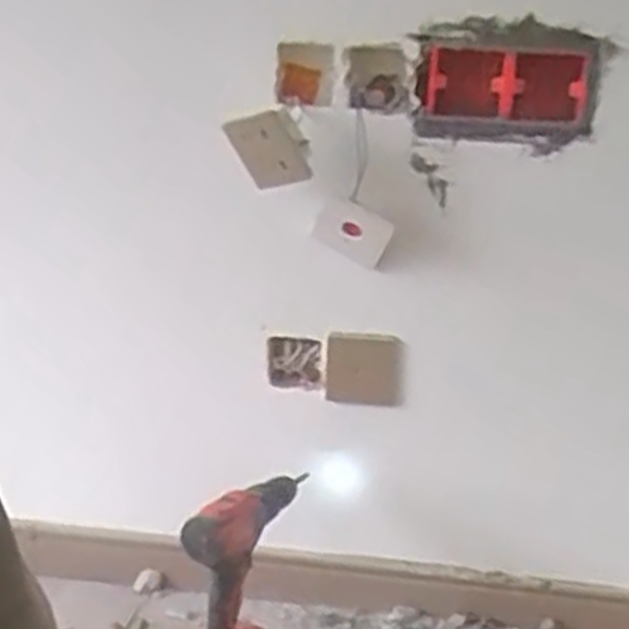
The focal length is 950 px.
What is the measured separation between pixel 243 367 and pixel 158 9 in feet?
1.473

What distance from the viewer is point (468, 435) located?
3.951 ft

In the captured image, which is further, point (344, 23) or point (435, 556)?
point (435, 556)

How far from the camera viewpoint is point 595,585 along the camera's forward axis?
1.191m

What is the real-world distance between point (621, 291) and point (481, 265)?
6.58 inches

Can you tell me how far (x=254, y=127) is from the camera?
107.3 cm

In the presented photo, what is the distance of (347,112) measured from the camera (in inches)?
45.58

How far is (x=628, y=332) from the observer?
3.885ft

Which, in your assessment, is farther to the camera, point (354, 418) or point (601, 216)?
point (354, 418)

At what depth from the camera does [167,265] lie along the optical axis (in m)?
1.264

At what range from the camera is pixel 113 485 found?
131.2 cm

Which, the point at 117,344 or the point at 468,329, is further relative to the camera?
the point at 117,344

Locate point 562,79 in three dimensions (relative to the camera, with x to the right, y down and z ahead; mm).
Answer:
(283, -268, 1100)

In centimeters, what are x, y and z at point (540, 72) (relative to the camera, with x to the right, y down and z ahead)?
(26.2, -28.0, 111.6)

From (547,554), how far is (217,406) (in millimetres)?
469

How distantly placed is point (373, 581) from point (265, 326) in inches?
14.52

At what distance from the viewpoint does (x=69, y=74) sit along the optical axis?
1186 millimetres

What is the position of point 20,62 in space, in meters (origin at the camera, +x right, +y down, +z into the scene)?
(-0.361, -0.309, 1.197)

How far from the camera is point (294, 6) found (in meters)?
1.086

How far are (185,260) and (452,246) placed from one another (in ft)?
1.147

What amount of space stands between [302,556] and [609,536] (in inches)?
15.83
